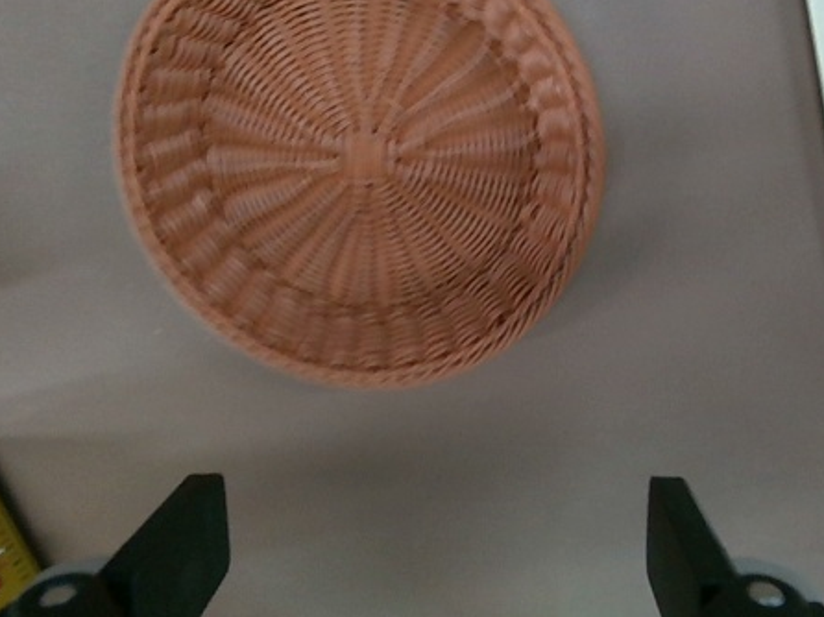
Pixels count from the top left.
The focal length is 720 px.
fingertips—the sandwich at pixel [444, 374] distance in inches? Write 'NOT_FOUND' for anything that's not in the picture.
NOT_FOUND

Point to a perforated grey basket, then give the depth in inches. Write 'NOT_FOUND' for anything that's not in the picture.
NOT_FOUND

